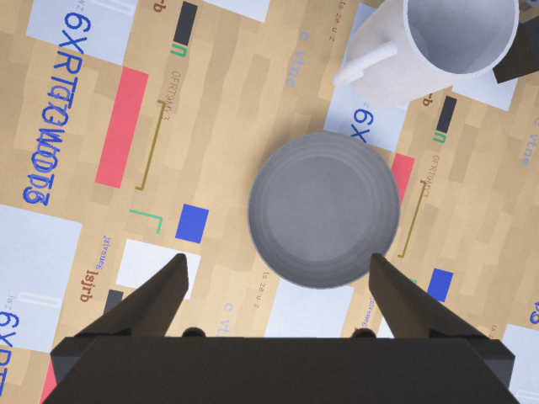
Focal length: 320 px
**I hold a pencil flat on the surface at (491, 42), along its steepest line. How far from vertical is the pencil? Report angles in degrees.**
approximately 0°

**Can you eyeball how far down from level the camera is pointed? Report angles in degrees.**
approximately 80°

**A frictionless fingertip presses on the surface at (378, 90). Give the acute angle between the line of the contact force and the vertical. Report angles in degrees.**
approximately 90°

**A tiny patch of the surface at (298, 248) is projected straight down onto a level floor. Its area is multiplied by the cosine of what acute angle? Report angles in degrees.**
approximately 0°

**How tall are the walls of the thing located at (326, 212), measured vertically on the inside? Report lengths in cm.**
approximately 2.1 cm

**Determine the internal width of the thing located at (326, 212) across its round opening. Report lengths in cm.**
approximately 14.3 cm

